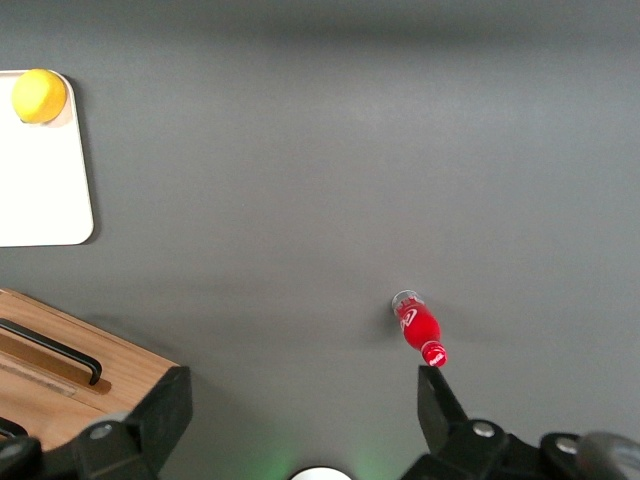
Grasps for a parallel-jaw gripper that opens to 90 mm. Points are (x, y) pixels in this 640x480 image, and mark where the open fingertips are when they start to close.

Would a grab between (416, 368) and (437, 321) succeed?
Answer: Yes

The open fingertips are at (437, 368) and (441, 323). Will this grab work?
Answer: Yes

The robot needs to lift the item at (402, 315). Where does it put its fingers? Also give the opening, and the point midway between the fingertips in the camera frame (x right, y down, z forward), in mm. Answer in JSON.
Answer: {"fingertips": [[412, 352], [448, 345]], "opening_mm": 48, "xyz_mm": [135, 138, 490]}

